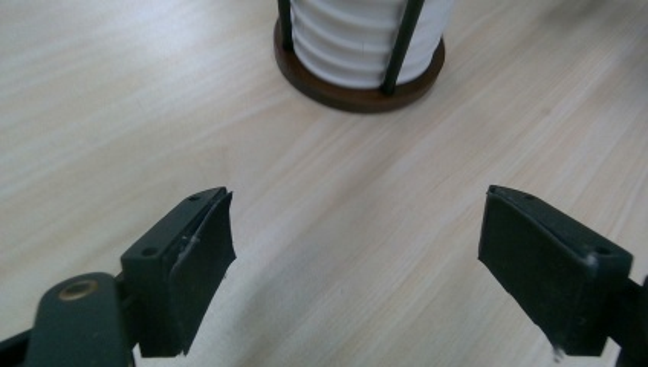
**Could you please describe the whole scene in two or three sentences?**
Two black gripper fingers reach in from the lower left and lower right, held apart with nothing between them. Beyond them, at the top of the view, is the lower part of a white, ribbed object with dark upright bars and a round brown base. It is only partly in view.

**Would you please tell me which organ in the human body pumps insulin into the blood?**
The pancreas

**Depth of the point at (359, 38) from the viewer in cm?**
15.8 centimeters.

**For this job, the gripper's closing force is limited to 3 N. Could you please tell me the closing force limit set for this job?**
3 N

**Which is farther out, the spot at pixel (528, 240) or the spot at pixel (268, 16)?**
The spot at pixel (268, 16).

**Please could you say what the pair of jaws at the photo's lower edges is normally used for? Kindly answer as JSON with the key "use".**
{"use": "gripping and holding objects"}

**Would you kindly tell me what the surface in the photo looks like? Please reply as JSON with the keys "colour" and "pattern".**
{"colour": "light beige", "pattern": "wood grain"}

